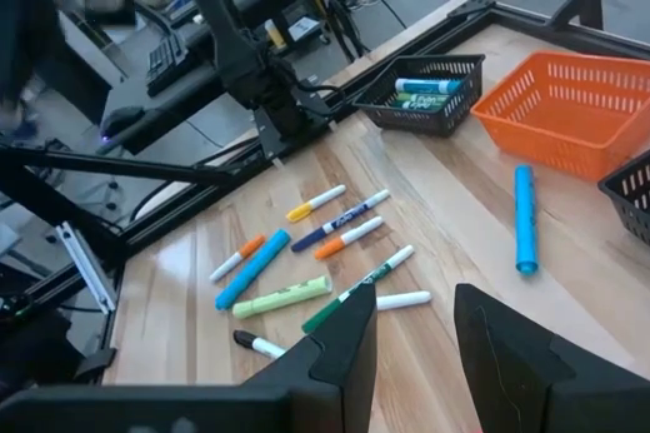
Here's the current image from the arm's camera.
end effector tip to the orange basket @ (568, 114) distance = 41 cm
